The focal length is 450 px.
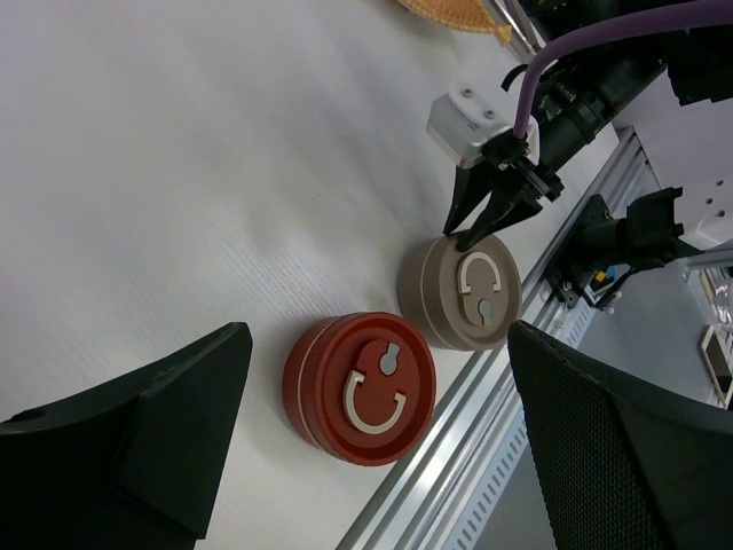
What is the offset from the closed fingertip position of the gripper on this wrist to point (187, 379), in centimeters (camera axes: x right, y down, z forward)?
(-4.3, 0.5, -4.7)

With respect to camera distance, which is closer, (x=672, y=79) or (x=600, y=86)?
(x=672, y=79)

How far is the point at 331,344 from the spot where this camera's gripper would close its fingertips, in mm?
177

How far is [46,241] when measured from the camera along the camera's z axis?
27.9cm

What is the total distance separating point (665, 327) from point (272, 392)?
73.5 centimetres

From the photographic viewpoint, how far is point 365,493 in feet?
1.30

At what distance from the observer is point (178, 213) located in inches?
12.88

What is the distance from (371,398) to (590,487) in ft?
0.83

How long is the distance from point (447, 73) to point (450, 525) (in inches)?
19.32

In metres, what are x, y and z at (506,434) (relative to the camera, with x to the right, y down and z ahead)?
(0.153, 0.182, 0.509)

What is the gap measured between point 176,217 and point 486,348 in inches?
11.25

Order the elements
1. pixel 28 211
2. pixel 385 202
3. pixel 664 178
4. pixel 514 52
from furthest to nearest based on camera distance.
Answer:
pixel 664 178 > pixel 514 52 > pixel 385 202 > pixel 28 211

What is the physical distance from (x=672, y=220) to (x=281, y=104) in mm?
450

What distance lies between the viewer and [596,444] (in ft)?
0.29

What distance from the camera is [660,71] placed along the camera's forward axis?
0.30 m

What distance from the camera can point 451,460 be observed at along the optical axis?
1.502ft

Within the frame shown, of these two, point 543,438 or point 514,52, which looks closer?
point 543,438

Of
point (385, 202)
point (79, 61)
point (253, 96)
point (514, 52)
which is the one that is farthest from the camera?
point (514, 52)

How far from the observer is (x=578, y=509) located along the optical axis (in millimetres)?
96

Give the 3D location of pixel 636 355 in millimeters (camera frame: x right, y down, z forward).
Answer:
(422, 128, 709)

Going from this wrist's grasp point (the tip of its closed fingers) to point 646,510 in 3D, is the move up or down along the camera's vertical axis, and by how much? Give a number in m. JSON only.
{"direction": "down", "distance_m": 0.019}

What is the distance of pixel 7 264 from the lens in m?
0.27

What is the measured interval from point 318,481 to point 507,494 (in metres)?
0.25

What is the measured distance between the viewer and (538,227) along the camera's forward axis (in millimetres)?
594

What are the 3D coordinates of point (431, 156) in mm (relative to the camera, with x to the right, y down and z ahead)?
(64, -130, 488)

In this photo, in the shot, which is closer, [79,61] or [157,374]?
[157,374]

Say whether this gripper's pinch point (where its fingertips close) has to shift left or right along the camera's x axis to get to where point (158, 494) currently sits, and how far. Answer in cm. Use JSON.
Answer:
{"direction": "left", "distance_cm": 4.4}
